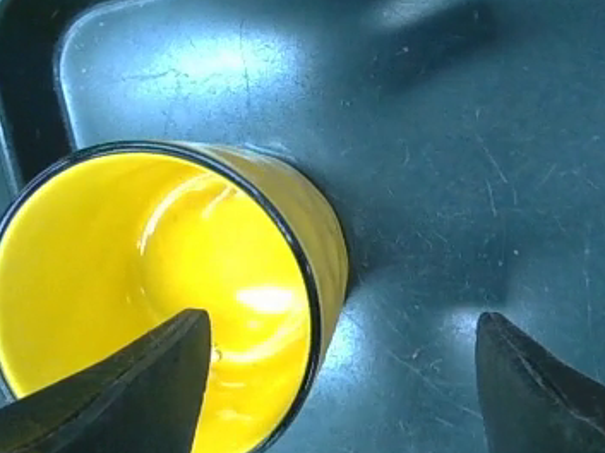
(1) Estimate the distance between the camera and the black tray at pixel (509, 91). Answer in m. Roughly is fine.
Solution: 0.23 m
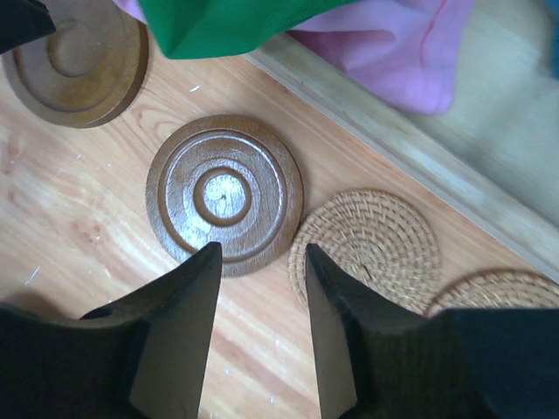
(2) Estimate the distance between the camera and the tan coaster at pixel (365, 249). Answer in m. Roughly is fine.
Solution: 0.22 m
